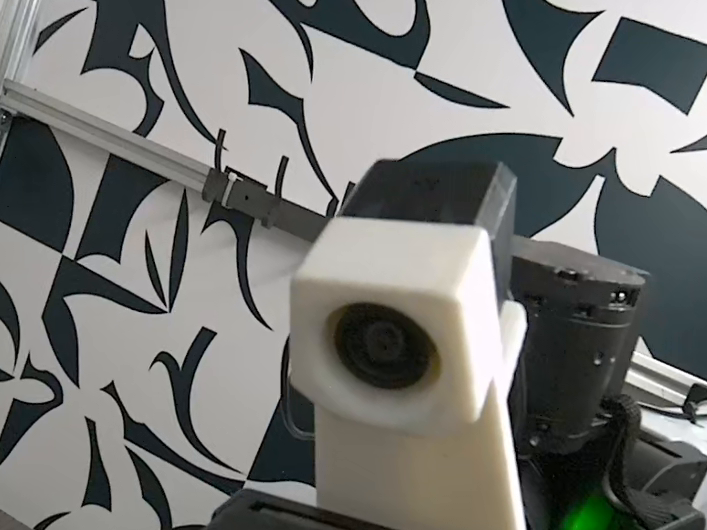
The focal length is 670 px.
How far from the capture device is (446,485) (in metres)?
0.15

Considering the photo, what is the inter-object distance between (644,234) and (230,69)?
1.537 feet

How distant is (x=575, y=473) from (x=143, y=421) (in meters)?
0.64

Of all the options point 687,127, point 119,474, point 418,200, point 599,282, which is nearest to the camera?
point 418,200

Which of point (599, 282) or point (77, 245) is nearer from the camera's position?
point (599, 282)

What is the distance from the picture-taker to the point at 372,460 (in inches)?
6.04

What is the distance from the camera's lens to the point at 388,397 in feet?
0.41

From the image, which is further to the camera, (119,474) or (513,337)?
(119,474)

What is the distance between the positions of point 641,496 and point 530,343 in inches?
3.41

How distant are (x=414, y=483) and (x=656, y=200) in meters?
0.65

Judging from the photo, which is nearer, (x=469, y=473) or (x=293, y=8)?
(x=469, y=473)

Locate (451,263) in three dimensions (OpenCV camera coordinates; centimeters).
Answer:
(1.5, 0.0, 11.5)

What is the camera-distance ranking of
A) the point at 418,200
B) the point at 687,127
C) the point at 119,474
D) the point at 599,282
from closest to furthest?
the point at 418,200 → the point at 599,282 → the point at 687,127 → the point at 119,474

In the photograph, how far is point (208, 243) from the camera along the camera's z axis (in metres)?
0.79

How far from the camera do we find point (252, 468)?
0.77 m

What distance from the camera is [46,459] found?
0.80 m

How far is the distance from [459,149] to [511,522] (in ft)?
2.08

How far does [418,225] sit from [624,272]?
0.11 m

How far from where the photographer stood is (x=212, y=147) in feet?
2.60

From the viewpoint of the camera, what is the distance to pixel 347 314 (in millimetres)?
121

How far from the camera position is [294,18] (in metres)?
0.79

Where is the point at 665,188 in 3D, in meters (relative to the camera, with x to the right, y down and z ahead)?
(0.296, -0.063, 0.735)

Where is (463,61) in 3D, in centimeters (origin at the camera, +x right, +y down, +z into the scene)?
(10.6, -19.2, 76.4)
